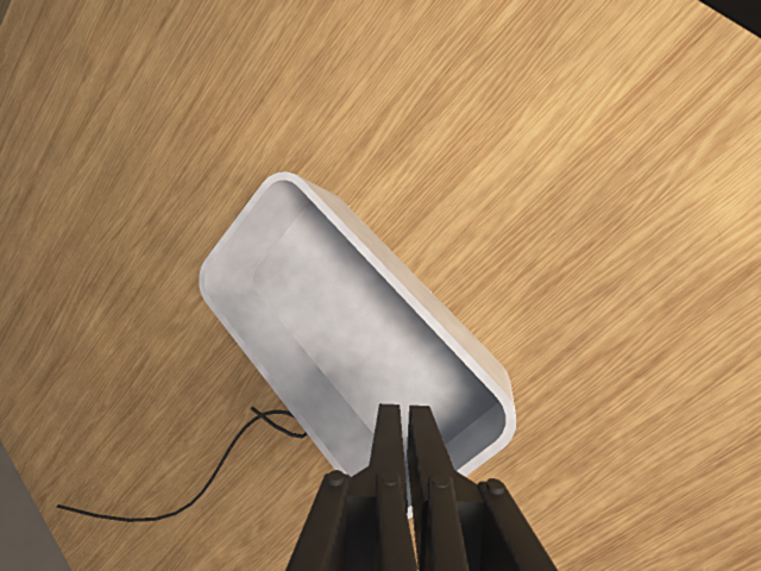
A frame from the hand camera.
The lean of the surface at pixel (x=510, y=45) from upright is 90 degrees.
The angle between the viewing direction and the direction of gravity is 19 degrees.
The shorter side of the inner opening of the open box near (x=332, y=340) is 11.4 cm.
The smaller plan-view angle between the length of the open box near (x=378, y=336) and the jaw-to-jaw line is 43 degrees.
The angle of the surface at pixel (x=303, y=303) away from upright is 90 degrees.
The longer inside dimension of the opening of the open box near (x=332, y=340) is 22.5 cm.
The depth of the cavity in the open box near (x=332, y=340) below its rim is 5.6 cm.
